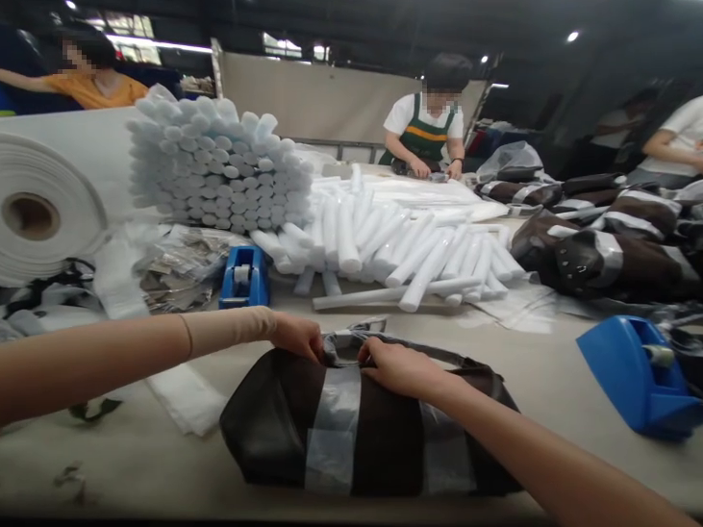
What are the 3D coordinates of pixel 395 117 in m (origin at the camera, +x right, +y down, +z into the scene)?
(0.220, -0.967, 1.637)

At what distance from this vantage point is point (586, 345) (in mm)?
549

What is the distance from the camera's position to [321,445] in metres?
0.28

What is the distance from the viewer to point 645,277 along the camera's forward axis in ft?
2.19

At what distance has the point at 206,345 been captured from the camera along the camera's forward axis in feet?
0.93

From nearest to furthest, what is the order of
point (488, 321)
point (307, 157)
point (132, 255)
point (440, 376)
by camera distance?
point (440, 376), point (132, 255), point (488, 321), point (307, 157)

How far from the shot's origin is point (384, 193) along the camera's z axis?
1265 mm

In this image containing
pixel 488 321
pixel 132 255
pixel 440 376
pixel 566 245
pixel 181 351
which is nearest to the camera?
pixel 181 351

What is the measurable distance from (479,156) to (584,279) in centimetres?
801.0

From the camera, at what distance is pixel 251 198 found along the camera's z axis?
66.0 centimetres

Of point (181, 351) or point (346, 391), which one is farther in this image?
point (346, 391)

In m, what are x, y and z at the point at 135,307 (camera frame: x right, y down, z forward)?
(-0.315, 0.087, 0.439)

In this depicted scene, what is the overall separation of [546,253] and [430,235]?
25.7 cm

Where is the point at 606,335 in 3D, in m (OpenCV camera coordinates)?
(0.440, 0.167, 0.527)

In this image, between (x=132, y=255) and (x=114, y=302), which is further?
(x=132, y=255)

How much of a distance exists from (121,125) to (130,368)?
588 mm

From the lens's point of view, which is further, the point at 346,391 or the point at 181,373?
the point at 181,373

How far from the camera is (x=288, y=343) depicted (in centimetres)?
35.8

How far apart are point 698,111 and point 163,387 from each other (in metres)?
2.77

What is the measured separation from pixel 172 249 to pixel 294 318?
13.01 inches

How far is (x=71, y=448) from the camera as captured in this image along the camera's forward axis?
299mm

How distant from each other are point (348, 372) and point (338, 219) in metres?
0.39

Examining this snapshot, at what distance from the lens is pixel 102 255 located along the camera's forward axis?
0.52 metres
